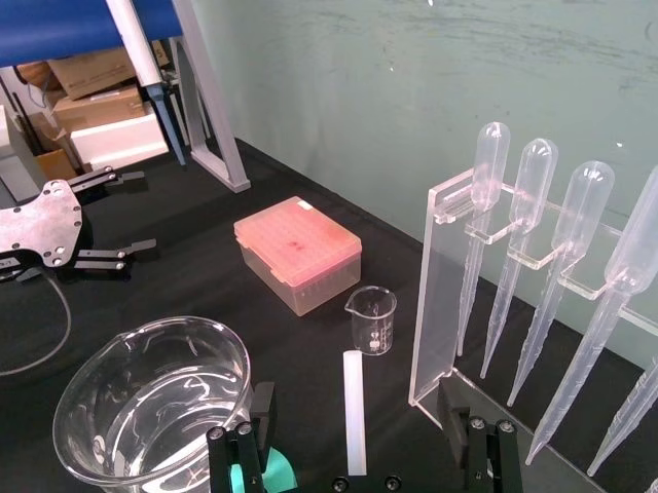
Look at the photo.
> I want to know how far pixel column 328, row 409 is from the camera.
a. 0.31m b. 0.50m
a
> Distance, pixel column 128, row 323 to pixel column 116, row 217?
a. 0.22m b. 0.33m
a
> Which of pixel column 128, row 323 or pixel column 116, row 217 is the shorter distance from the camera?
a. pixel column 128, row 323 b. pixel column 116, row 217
a
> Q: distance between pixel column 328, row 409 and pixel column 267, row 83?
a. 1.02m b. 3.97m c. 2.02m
a
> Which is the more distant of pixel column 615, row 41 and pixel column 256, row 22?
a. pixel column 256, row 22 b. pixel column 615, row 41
a
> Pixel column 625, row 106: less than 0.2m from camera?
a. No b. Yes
a
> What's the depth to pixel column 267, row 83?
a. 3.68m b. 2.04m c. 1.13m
c
